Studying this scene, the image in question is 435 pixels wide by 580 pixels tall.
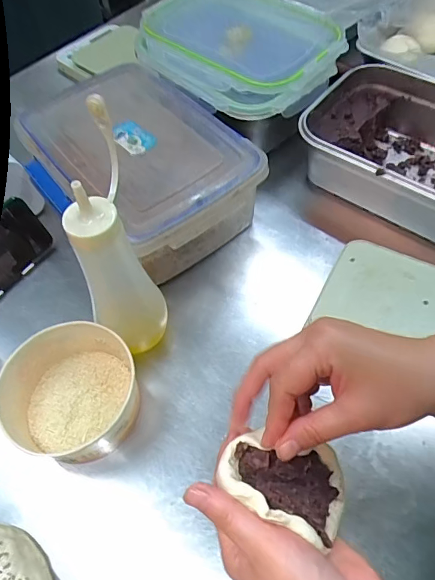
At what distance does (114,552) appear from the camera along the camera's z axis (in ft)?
1.370

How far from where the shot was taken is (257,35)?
0.690 metres

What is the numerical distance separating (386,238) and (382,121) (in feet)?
0.659

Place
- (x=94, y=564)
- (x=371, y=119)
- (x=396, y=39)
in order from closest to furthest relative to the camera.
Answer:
1. (x=94, y=564)
2. (x=371, y=119)
3. (x=396, y=39)

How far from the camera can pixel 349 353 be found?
273 millimetres

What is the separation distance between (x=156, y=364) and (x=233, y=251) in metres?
0.187

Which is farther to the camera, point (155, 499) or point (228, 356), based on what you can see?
point (228, 356)

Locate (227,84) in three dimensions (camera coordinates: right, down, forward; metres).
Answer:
(0.013, -0.283, 0.619)

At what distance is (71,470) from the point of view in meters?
0.449

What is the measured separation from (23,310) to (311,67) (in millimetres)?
503

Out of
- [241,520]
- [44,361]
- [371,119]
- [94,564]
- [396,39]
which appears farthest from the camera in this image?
[396,39]

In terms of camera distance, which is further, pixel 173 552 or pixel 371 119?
pixel 371 119

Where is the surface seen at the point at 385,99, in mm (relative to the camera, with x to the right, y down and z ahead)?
(242, -274, 651)

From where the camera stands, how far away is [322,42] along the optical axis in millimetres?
685

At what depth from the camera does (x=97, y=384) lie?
1.611 ft

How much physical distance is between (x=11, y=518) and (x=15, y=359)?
5.95 inches

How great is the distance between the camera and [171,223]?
1.601ft

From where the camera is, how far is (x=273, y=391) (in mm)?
284

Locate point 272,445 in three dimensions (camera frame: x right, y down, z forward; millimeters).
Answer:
(35, 99, 288)

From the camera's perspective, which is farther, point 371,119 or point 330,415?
point 371,119

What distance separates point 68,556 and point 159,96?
55.7 centimetres

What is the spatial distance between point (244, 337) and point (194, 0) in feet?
1.899

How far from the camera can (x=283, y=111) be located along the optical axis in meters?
0.602
